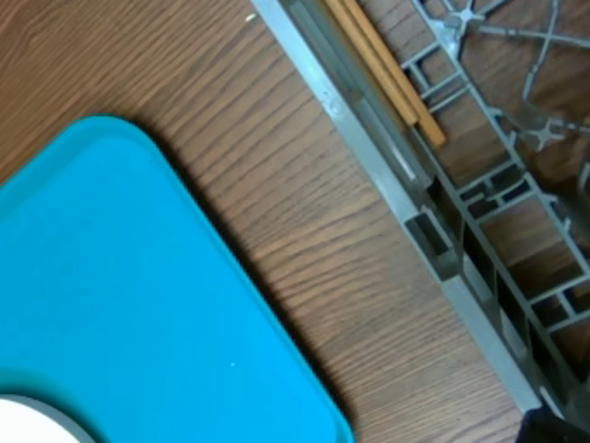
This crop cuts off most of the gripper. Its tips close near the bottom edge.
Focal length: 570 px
Prompt: To get my fingers lined up with the large teal tray at pixel 82,304, which way and how far do I move sideways?
(1) right 12cm
(2) left 12cm
Response: (2)

Prompt: If we only count the gripper's forward direction, how far is the large teal tray at pixel 82,304 from the fingertips?
(1) 76cm
(2) 47cm
(3) 29cm
(4) 18cm
Response: (3)

